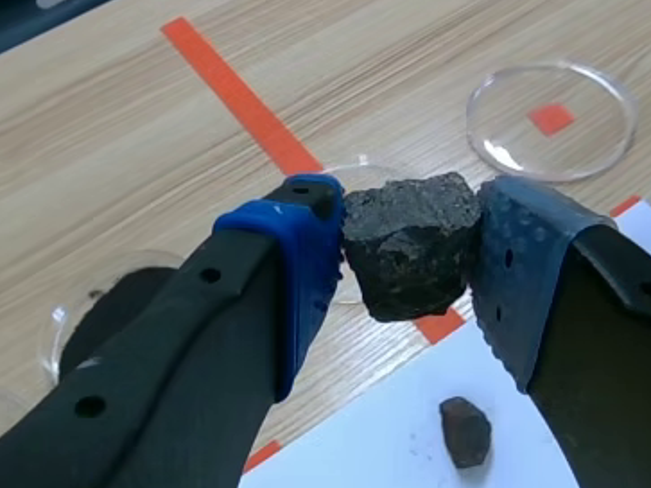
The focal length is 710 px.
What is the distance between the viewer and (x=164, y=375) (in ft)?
0.267

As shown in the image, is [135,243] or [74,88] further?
[74,88]

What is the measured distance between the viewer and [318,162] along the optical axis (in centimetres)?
40.8

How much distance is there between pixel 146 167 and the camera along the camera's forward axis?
1.402 ft

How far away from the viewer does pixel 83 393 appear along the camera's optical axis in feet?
0.256

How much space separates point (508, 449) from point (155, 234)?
0.218m

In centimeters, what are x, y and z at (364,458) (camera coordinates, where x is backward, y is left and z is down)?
(-30.3, -1.7, 9.0)

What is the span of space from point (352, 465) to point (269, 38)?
30.1cm

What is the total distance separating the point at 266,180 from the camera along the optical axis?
0.406 meters

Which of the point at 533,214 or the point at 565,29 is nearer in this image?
the point at 533,214

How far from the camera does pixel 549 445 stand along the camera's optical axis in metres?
0.295

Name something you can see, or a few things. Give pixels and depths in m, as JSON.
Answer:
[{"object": "rough dark-grey mineral", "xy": [413, 243], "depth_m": 0.129}]

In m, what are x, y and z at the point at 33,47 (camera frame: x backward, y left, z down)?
(-0.521, 0.220, -0.148)

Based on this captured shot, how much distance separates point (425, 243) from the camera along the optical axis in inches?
5.06

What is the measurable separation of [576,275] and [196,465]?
0.060 meters

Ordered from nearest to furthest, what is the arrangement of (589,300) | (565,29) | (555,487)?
1. (589,300)
2. (555,487)
3. (565,29)

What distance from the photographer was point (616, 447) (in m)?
0.099
